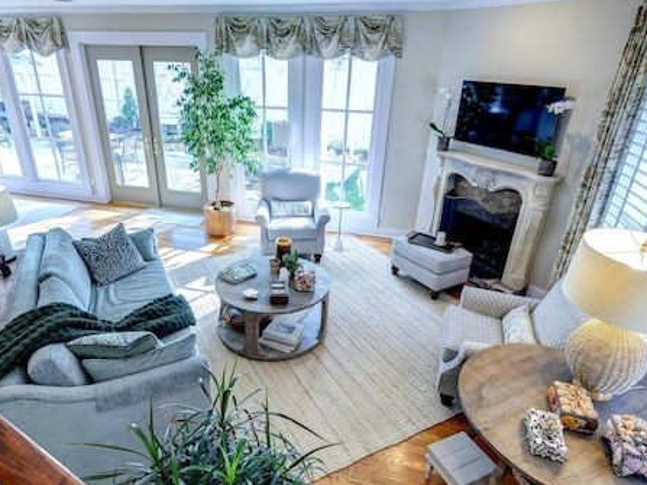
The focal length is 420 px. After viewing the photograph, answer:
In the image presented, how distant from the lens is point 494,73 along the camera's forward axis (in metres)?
3.95

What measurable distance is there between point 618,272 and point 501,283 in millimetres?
2506

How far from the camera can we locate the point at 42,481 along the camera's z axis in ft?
1.61

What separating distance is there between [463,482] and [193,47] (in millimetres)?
4907

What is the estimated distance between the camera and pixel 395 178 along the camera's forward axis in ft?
16.2

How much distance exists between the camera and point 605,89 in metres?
3.30

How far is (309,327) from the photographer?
3.45 metres

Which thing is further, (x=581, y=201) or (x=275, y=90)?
(x=275, y=90)

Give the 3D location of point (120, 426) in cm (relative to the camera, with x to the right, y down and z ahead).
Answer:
(-98, 89, 195)

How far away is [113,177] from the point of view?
576 centimetres

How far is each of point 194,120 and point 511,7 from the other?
321 centimetres

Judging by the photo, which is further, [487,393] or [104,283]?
[104,283]

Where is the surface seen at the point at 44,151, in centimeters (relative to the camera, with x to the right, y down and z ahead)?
(-401, -131, 571)

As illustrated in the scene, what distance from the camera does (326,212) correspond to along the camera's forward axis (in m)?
4.36

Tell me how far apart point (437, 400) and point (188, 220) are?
152 inches

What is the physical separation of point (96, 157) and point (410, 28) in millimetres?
4315

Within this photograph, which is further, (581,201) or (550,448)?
(581,201)

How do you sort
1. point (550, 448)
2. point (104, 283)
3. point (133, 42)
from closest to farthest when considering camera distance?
1. point (550, 448)
2. point (104, 283)
3. point (133, 42)

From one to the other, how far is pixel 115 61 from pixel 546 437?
18.6ft

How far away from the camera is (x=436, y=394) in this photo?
2900 mm

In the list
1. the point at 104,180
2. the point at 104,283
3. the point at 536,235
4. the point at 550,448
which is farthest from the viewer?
the point at 104,180

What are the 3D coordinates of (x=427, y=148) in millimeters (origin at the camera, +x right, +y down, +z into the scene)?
(1127, -1031, 4690)

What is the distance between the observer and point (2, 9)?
4.84m
